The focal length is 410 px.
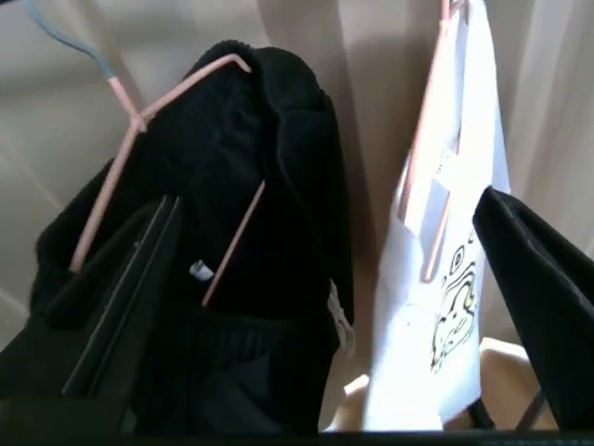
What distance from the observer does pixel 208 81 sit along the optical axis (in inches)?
10.40

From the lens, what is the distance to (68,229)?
0.190 meters

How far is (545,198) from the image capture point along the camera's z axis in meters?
0.506

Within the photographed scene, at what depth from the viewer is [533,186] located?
494 millimetres

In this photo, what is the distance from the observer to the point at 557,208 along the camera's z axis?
0.519m

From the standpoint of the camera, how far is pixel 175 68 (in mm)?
396
